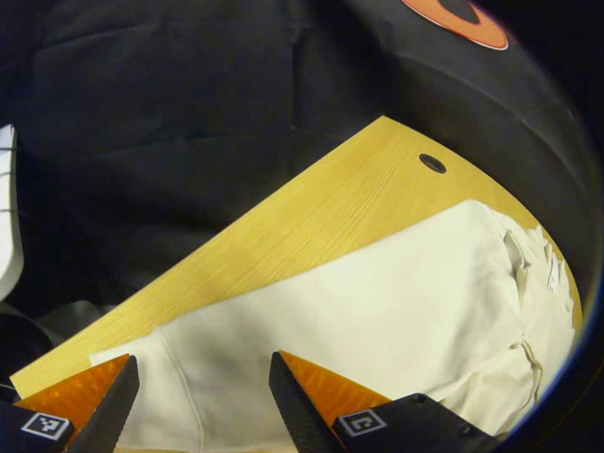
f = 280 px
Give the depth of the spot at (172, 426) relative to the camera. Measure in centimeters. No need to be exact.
That's 11 cm.
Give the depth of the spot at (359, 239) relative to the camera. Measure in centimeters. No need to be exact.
That's 26 cm.
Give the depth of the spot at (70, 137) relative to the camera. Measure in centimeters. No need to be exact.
That's 42 cm.
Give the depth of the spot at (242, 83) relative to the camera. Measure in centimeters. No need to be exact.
That's 55 cm.
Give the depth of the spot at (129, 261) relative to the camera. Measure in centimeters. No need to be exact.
That's 82 cm.
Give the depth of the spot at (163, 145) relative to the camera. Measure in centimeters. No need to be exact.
That's 58 cm.
